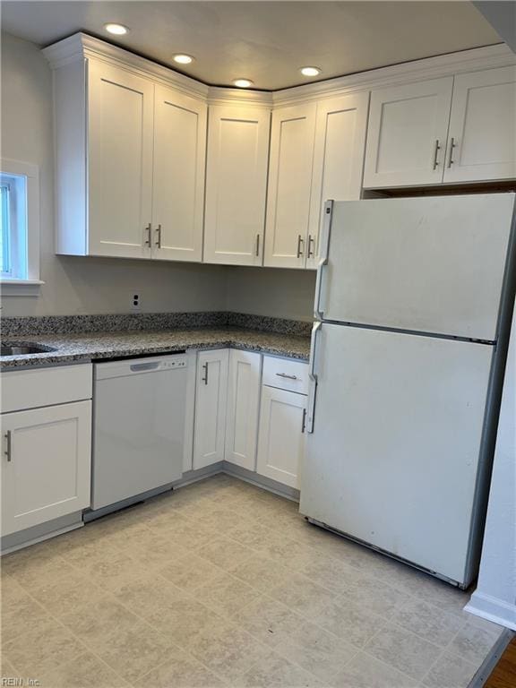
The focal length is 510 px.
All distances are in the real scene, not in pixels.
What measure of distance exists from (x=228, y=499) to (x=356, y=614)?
44.2 inches

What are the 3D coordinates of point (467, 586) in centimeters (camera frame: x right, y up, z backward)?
(93, -108, -225)

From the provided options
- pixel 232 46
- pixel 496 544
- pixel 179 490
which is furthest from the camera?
pixel 179 490

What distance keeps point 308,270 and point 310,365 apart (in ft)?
3.04

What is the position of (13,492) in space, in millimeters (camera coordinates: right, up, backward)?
(-1068, -649, -2213)

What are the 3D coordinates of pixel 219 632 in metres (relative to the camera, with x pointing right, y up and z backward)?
(-0.14, -1.09, -1.91)

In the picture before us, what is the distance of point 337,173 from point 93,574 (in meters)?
2.43

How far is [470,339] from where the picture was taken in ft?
6.91

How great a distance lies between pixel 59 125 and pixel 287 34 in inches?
50.8

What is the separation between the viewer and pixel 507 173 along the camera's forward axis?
2.35 m

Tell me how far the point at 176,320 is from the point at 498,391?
2.16m

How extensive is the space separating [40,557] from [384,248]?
6.91 ft

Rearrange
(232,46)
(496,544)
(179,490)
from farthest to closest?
(179,490)
(232,46)
(496,544)

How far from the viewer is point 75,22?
7.75 ft

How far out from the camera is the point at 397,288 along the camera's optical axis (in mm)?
2285

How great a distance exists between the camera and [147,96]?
2807 millimetres

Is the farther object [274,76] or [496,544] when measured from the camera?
[274,76]

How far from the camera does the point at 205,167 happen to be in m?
3.19

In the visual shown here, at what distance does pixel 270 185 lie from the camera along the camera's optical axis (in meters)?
3.24

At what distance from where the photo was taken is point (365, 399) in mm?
2436

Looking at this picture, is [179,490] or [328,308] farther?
[179,490]

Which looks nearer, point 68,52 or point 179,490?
point 68,52

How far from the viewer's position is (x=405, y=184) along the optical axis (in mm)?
2676
